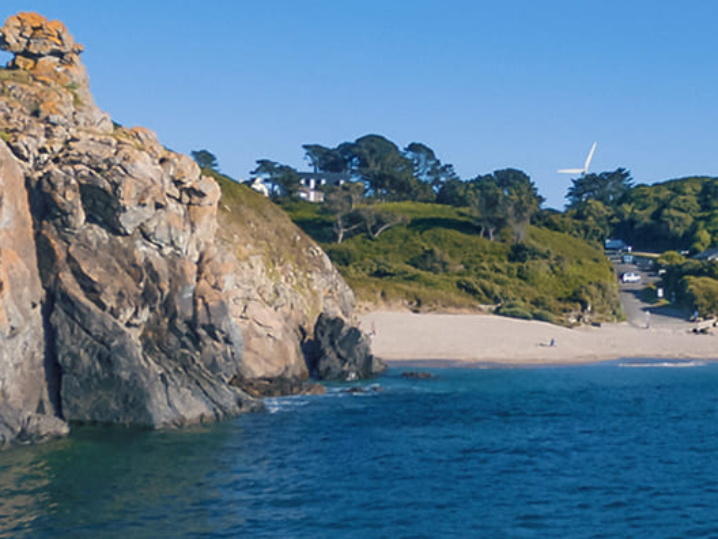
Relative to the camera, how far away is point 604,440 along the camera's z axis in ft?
158

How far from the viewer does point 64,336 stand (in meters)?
55.0

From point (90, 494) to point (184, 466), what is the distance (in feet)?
19.5

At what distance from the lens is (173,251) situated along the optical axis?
62135mm

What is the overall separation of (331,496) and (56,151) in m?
33.5

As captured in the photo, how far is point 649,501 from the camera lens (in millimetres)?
34820

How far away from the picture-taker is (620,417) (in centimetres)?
5613

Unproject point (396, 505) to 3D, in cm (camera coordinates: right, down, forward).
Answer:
(133, 757, 3534)

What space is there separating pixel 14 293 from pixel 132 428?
26.1 feet

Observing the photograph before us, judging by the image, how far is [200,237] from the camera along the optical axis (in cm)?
6449

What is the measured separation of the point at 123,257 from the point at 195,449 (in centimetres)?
1632

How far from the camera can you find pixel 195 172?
6749 cm

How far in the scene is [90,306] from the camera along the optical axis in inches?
2205

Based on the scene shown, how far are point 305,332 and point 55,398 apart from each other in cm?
2835

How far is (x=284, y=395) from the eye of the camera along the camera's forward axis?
67.0 metres

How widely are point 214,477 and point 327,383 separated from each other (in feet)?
115

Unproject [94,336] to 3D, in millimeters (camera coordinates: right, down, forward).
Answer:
(-12200, 3309, 54727)

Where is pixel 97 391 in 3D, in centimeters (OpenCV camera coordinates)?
(-1185, 577, 5356)
